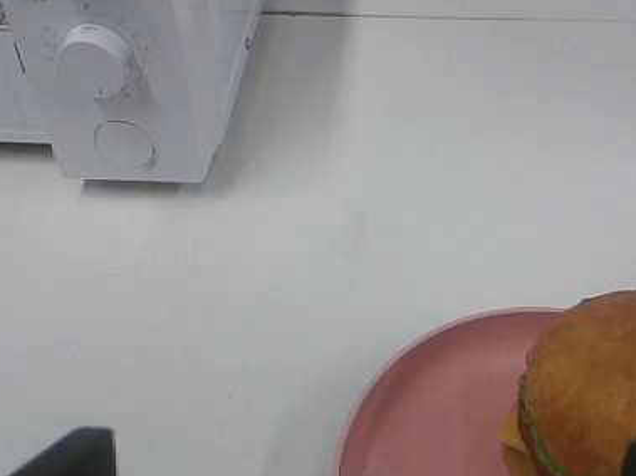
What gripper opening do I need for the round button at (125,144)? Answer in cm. 3.5 centimeters.
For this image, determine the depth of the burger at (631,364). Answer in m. 0.319 meters.
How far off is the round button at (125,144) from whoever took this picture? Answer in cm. 50.9 centimeters.
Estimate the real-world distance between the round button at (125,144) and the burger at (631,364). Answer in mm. 333 millimeters.
